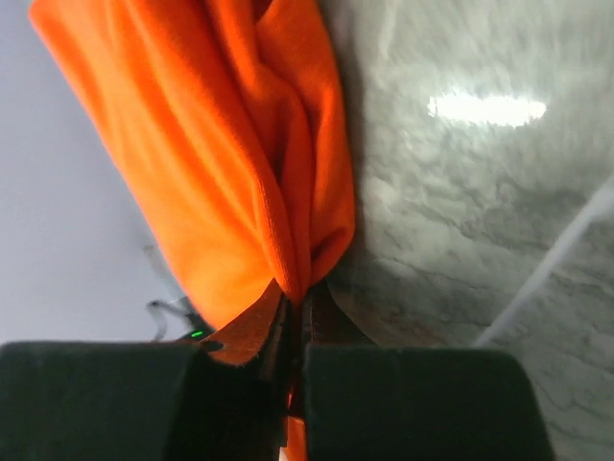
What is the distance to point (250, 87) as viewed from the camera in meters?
0.095

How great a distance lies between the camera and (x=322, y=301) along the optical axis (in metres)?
0.106

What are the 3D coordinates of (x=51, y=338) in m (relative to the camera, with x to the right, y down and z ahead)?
(-0.505, 0.210, 0.714)

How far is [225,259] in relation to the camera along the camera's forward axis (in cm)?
16.4

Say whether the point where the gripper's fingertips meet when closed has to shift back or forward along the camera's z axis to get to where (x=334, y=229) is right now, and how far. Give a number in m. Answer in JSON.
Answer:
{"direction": "back", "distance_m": 0.042}

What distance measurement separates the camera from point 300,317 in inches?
3.83

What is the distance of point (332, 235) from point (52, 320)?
798 mm

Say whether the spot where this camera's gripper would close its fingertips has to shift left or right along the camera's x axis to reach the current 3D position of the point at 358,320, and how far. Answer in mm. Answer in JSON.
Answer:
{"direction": "right", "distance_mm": 21}

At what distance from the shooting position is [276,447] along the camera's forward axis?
78 mm

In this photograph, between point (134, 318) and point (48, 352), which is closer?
point (48, 352)

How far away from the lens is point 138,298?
0.797 meters

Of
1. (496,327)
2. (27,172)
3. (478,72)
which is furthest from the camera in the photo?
(27,172)

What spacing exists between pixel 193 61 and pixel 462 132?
0.228 feet

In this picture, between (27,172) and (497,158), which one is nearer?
(497,158)

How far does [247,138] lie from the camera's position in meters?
0.100

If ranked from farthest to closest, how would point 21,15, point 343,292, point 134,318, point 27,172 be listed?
point 134,318
point 27,172
point 21,15
point 343,292

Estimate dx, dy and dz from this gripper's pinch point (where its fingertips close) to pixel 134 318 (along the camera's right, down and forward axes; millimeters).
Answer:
(-383, 175, 658)

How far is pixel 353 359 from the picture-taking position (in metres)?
0.033

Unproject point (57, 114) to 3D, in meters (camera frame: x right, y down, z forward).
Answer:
(-0.419, -0.185, 0.605)

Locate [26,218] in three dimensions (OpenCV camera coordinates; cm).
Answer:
(-48.7, -1.7, 62.8)

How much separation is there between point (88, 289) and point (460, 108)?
0.823 metres

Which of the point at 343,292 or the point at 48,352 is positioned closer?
the point at 48,352

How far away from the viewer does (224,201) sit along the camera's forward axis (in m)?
0.137

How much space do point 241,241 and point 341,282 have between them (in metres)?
0.041

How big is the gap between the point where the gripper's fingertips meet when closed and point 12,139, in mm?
658

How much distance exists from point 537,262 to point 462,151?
24 mm
